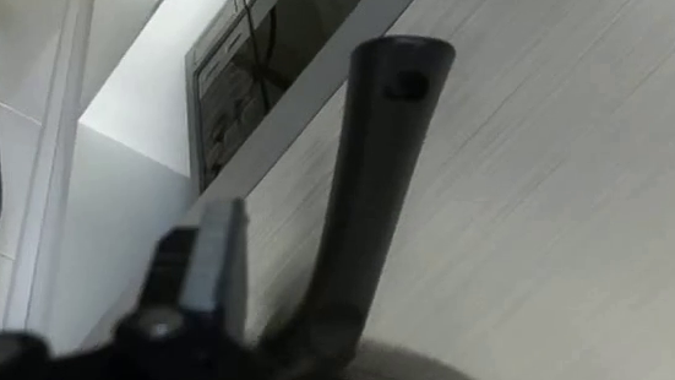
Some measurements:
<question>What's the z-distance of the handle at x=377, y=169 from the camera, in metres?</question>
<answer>The depth is 0.302m.</answer>
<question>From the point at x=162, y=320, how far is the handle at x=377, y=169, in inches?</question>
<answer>About 7.5in, straight-line.</answer>
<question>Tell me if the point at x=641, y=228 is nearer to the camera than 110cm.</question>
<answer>Yes</answer>
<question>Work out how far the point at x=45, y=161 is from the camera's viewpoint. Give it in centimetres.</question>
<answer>About 80.0cm.</answer>
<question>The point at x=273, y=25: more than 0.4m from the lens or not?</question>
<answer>Yes</answer>
